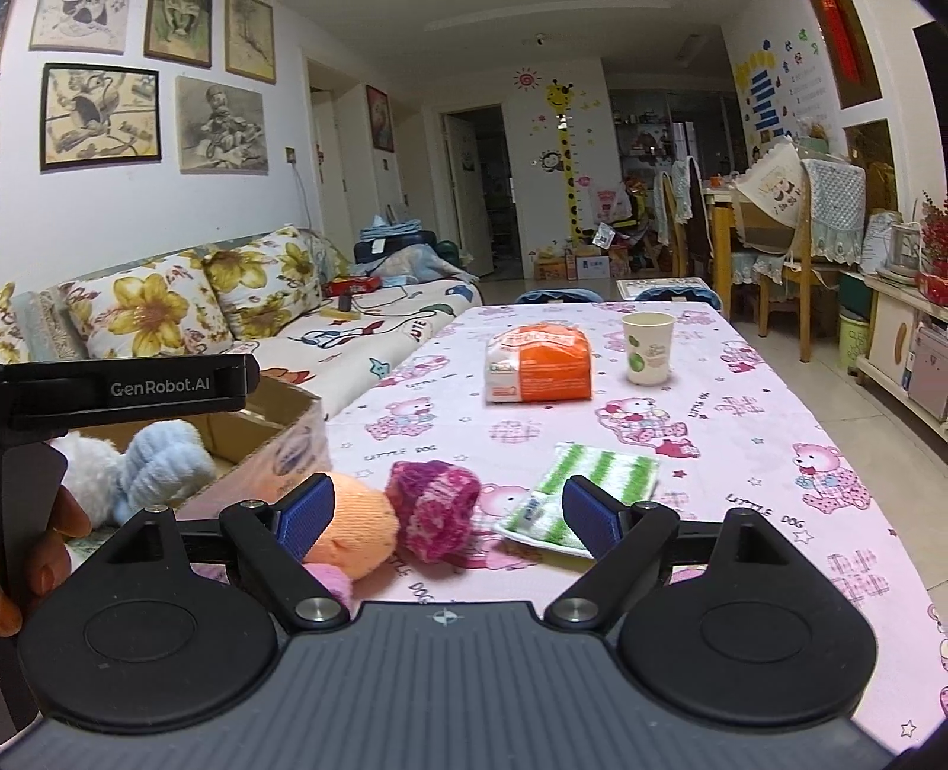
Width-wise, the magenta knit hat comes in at 0.048 metres.
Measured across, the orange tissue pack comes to 0.108 metres.
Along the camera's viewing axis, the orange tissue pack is 0.434 metres out.
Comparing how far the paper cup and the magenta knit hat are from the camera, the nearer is the magenta knit hat.
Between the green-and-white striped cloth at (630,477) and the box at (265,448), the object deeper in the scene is the green-and-white striped cloth.
